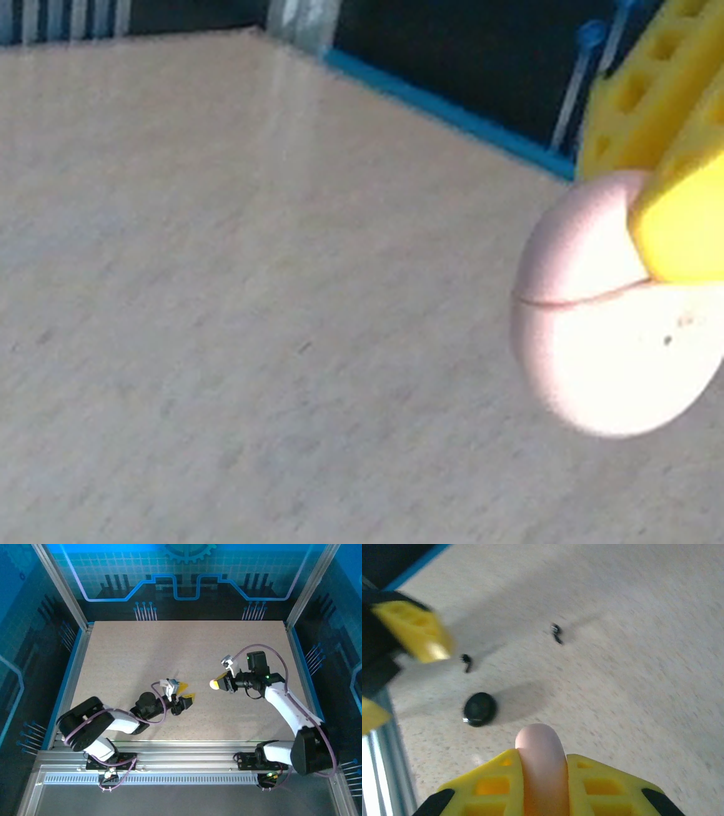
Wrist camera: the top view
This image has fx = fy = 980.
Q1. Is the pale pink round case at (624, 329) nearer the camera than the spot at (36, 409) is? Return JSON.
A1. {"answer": true}

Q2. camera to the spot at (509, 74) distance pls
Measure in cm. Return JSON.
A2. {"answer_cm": 75.5}

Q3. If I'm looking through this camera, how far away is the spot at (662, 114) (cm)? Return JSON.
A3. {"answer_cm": 18.4}

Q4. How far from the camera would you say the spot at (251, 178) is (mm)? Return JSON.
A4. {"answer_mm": 568}

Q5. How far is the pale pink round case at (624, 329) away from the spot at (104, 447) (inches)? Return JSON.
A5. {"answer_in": 9.1}

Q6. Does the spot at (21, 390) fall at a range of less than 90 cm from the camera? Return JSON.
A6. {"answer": true}

